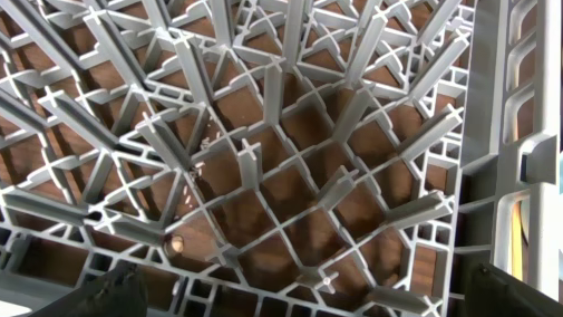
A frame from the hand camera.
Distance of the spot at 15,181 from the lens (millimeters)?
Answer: Depth: 270 mm.
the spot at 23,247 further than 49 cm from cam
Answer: No
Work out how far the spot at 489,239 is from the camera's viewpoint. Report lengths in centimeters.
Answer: Roughly 22.3 cm from the viewpoint.
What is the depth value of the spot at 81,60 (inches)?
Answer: About 11.5 in.
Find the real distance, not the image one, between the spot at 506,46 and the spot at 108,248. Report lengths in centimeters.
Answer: My estimate is 31.8 cm.
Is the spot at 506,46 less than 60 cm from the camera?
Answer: Yes
